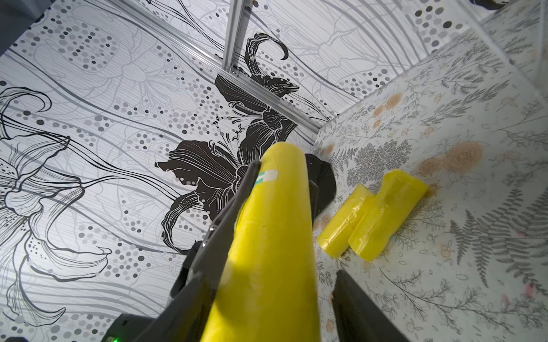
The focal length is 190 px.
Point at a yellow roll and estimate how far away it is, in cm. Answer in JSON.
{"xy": [334, 236], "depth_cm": 35.9}
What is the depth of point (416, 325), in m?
0.227
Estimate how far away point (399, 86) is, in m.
0.440
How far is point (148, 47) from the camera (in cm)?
65.7
